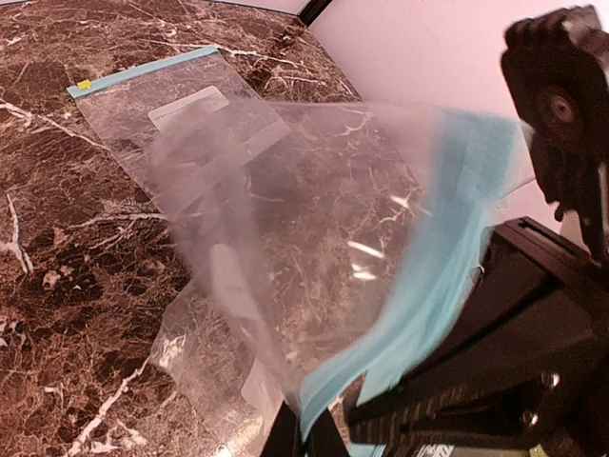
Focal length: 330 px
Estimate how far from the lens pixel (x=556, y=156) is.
The depth is 0.067 metres.
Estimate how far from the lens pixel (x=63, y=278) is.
The depth is 0.204 metres.
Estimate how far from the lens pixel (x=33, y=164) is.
The depth is 0.215 metres.
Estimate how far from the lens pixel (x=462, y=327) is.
The depth is 0.088 metres.
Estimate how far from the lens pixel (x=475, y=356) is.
The depth is 0.078 metres.
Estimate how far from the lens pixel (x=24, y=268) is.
The depth is 0.186 metres.
